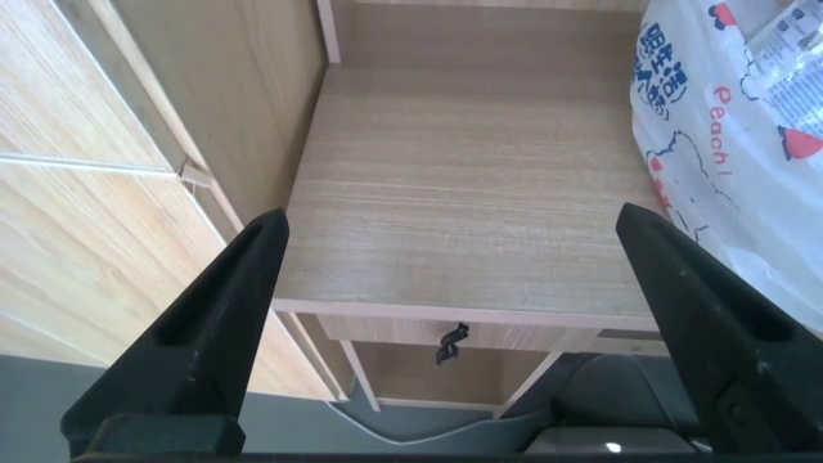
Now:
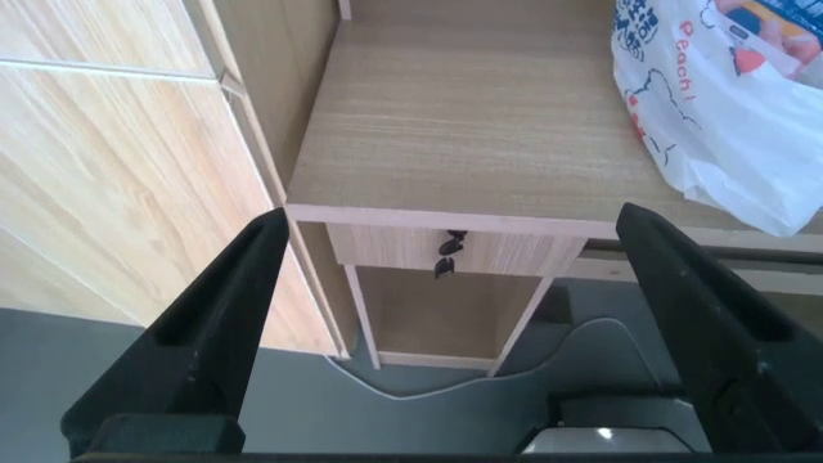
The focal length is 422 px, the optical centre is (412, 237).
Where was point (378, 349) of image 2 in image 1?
[377, 396]
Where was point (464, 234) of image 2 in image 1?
[469, 325]
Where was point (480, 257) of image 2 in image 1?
[486, 337]
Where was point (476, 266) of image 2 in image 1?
[482, 343]
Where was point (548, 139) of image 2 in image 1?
[561, 209]
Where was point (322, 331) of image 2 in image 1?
[316, 382]
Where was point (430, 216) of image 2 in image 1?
[429, 310]
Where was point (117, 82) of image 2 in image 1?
[61, 173]
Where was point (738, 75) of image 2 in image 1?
[788, 159]
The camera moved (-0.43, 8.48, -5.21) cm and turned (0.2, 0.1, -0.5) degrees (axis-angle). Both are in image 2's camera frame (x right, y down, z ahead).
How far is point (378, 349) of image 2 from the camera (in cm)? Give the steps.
In image 1: (377, 396)
Lens distortion: small
Without the rotation = (377, 396) rotated by (-0.2, -0.1, 0.5) degrees = (375, 397)
Parallax in y = 397 - 349 = 48 px
Pixels from centre = 397 - 237 = 160 px
Depth = (focal length * move down - pixels from centre * move ahead) / parallax = (422 * 8.48 - 160 * (-5.21)) / 48 = (3578.56 - (-833.6)) / 48 = 4412.16 / 48 = 91.9 cm
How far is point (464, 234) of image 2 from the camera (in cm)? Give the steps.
In image 1: (469, 325)
Lens distortion: small
Without the rotation = (469, 325) rotated by (-0.2, -0.1, 0.5) degrees = (468, 327)
Parallax in y = 327 - 234 = 93 px
Pixels from centre = 327 - 237 = 90 px
Depth = (focal length * move down - pixels from centre * move ahead) / parallax = (422 * 8.48 - 90 * (-5.21)) / 93 = (3578.56 - (-468.9)) / 93 = 4047.46 / 93 = 43.5 cm
